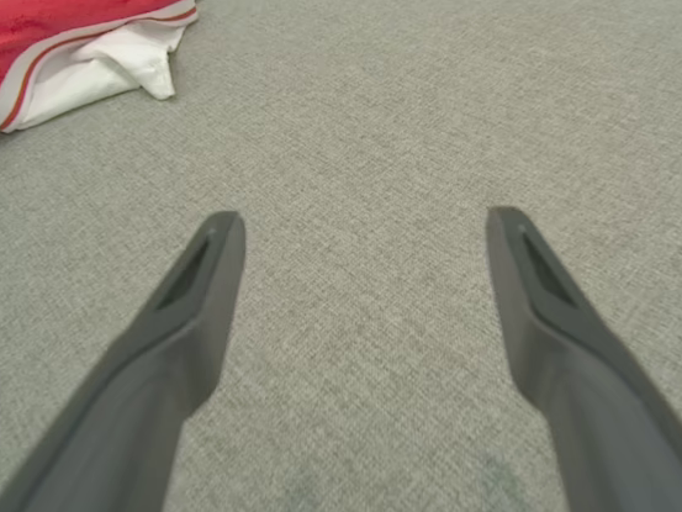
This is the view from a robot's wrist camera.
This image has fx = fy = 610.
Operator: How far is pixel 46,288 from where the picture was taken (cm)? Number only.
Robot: 23.6
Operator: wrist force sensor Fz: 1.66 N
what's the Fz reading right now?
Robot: 1.66 N
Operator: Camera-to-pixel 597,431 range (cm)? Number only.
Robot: 7.0
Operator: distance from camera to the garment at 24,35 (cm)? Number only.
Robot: 30.2
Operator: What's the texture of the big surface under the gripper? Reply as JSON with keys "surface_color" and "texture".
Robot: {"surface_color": "grey", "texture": "fine woven-looking speckle"}
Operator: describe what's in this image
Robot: Two dark gripper fingers reach over a plain grey woven-looking surface, with a crumpled red and white cloth partly visible at the top left.
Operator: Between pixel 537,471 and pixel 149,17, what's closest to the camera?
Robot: pixel 537,471
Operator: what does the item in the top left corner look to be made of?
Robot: It looks like it's made of fabric.
